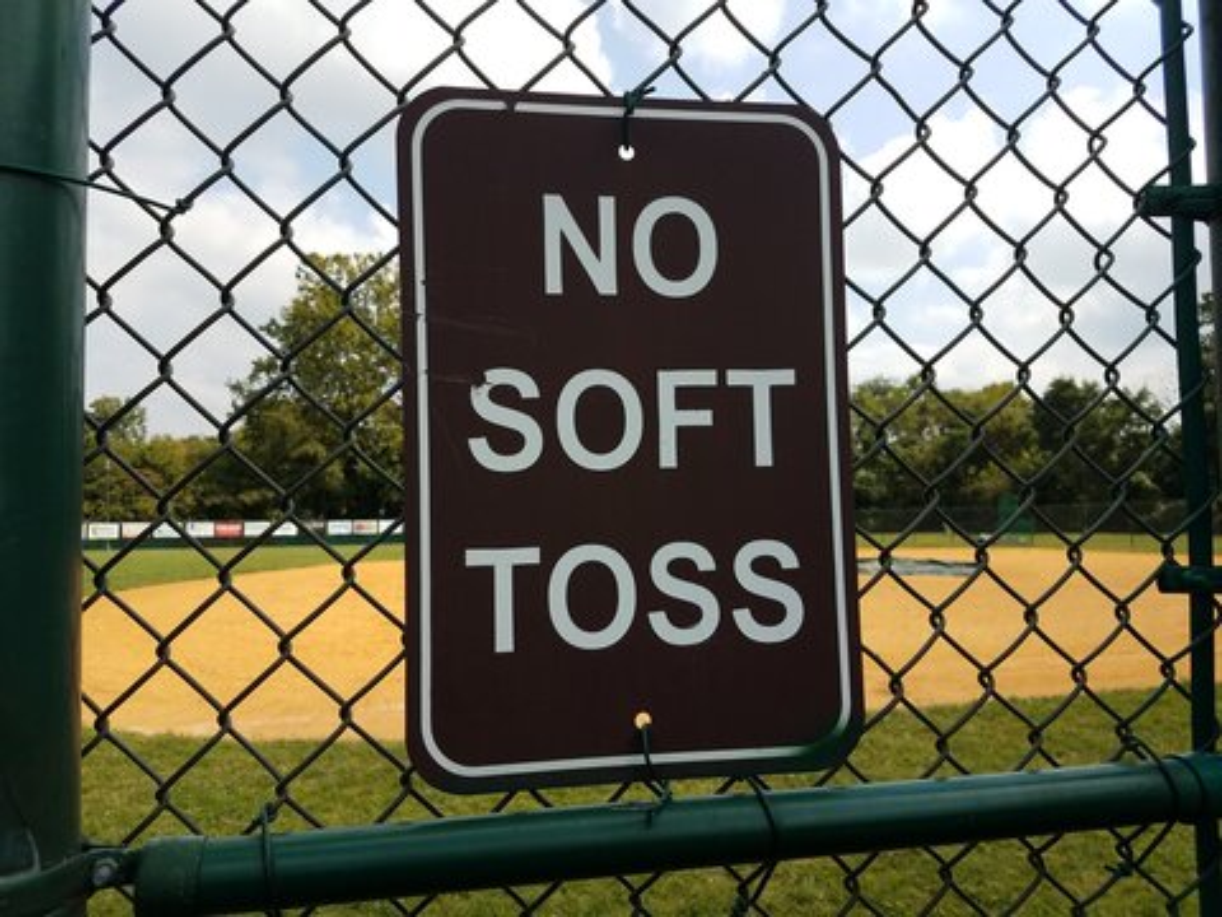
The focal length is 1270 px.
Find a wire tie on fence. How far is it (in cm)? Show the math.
Position in the image: (650, 767)
Edge pixels: (642, 711), (653, 821)
Span in pixels = √((653 − 642)² + (821 − 711)²) = 111 px
Physical span ≈ 7.2 cm
Distance = focal length × physical span / span in pixels = 1270 × 7.2 / 111 = 82.4 cm
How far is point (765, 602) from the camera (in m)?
0.848
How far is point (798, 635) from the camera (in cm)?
84.9
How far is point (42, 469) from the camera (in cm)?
72.8
